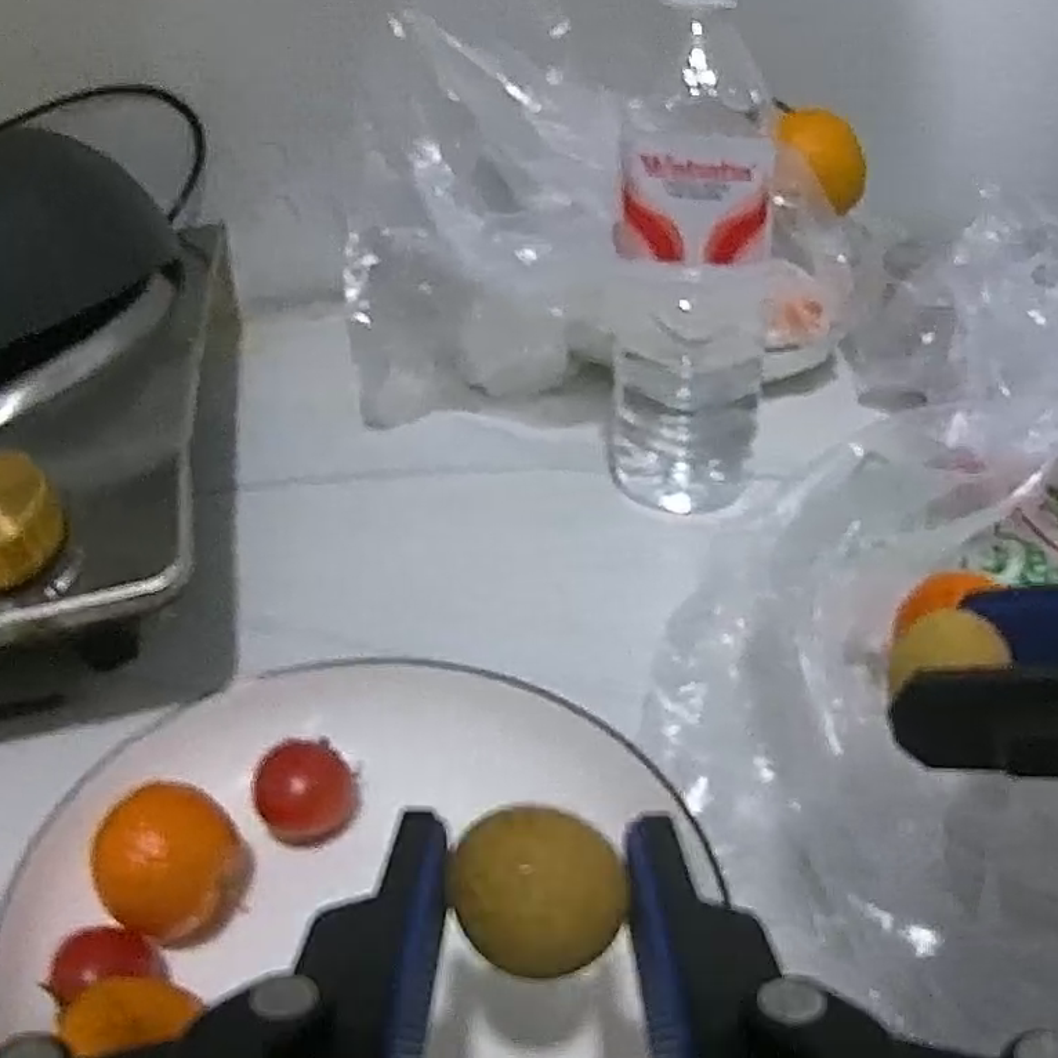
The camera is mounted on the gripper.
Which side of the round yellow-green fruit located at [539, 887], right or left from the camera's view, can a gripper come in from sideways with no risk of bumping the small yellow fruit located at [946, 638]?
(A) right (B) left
(B) left
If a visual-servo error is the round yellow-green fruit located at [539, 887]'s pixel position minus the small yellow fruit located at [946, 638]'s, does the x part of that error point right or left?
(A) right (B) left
(B) left
